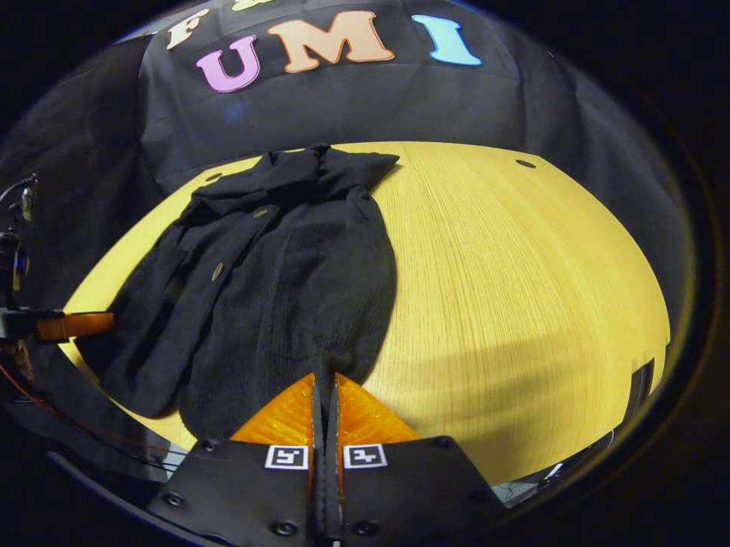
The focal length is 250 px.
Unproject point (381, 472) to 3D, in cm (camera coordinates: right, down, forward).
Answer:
(0.9, 6.6, 5.2)

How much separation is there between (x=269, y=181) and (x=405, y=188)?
0.680 feet

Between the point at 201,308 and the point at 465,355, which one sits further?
the point at 201,308

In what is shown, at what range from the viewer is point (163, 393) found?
0.448ft

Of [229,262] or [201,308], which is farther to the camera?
[229,262]

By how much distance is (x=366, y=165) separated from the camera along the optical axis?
37.0cm

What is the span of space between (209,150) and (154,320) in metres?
0.979

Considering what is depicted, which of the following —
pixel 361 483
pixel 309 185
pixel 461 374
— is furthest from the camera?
pixel 309 185

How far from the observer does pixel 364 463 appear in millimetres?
57

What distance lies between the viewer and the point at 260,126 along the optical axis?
2.366ft

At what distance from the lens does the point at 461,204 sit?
0.331 m

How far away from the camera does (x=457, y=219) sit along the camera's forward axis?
0.302m

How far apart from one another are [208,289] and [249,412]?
0.147 meters

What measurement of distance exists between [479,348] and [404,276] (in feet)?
0.325

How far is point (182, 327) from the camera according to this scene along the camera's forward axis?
186 millimetres

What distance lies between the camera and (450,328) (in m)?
0.186

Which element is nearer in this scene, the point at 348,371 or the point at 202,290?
the point at 348,371

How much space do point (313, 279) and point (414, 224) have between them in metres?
0.149

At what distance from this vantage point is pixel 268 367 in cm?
15.2

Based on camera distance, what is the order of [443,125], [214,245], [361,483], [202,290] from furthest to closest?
[443,125], [214,245], [202,290], [361,483]

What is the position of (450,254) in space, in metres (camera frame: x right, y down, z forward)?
(0.090, -0.023, 0.251)

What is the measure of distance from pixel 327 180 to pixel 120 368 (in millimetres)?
372

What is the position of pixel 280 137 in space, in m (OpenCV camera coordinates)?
(-0.277, -0.574, 0.757)
